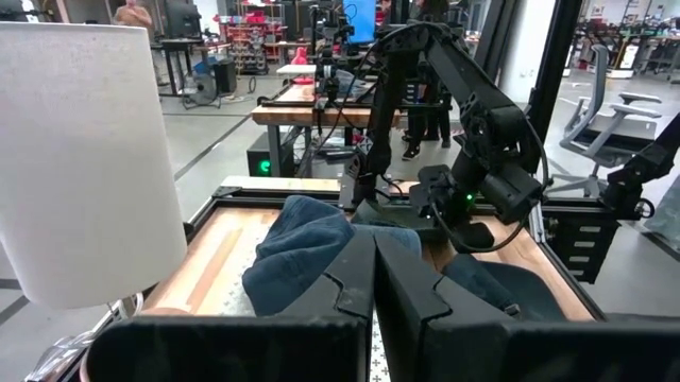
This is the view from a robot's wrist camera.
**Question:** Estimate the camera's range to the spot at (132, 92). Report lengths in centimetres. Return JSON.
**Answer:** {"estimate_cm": 29.2}

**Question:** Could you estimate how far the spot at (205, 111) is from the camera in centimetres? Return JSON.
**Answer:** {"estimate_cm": 523.7}

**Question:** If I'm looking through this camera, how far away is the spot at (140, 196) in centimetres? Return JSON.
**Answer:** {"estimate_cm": 32.1}

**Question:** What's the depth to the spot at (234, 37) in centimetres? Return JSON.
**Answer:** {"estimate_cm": 556.5}

